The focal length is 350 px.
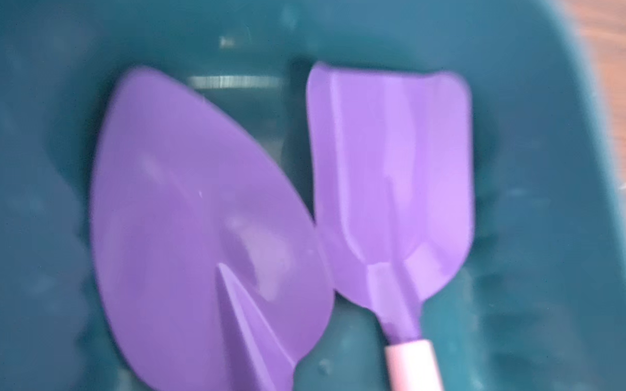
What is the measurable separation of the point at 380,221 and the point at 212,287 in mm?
64

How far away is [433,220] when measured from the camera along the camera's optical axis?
132mm

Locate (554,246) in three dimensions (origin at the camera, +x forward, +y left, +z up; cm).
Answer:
(12.8, -9.4, -1.9)

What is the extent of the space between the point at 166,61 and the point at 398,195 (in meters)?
0.09

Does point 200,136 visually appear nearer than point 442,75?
Yes

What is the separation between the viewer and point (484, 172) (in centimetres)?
15.3

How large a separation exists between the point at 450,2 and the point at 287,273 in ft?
0.34

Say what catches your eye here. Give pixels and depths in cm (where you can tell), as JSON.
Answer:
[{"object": "teal box", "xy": [1, 172]}, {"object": "square-bladed purple shovel", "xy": [396, 182], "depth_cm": 13.2}]

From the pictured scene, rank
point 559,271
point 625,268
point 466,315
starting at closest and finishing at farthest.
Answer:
point 625,268, point 559,271, point 466,315

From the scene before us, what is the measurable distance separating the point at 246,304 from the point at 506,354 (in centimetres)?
11.2

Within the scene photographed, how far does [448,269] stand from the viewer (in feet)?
0.42

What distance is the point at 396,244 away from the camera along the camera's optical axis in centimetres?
12.9

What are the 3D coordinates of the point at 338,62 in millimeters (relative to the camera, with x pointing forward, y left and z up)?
(143, -11, 48)

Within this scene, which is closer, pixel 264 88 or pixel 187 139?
pixel 187 139

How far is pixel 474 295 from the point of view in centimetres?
15.0

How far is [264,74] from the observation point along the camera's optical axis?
14.4 cm

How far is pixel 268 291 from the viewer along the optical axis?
0.12 metres

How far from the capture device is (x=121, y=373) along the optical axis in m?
0.11
